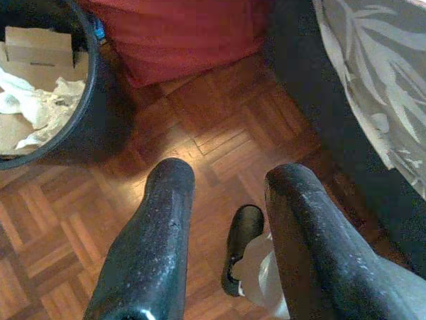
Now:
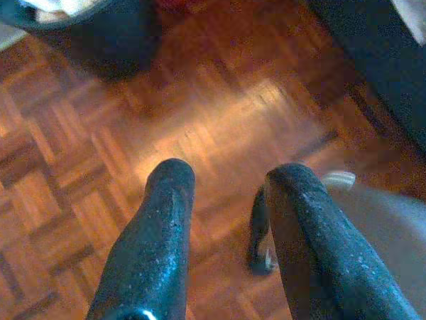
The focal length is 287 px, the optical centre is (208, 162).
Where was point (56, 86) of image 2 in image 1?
[25, 168]
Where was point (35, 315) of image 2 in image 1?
out of view
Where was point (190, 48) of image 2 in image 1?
[163, 131]
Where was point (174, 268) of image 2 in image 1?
on the gripper
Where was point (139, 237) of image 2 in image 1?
on the gripper
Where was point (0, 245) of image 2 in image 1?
out of view
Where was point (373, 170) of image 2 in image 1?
hidden
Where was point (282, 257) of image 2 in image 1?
on the gripper
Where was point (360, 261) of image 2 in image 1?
on the gripper
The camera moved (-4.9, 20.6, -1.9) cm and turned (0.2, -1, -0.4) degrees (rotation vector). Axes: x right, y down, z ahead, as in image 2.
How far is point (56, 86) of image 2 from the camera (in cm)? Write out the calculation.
In image 1: (25, 168)
Lens distortion: small
Corrected for the turn = (25, 168) rotated by (-0.2, 1, 0.4) degrees = (32, 168)
Disparity in y = 168 − 86 = 82 px
Pixels from centre = 168 − 162 = 6 px
Depth = (focal length × move down − pixels from centre × move ahead) ÷ disparity = (287 × 20.6 − 6 × (-1.9)) ÷ 82 = (5912.2 − (-11.4)) ÷ 82 = 5923.6 ÷ 82 = 72.2 cm
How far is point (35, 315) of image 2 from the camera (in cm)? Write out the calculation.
In image 1: out of view, so can't triangulate
Estimated depth ≈ 64.8 cm
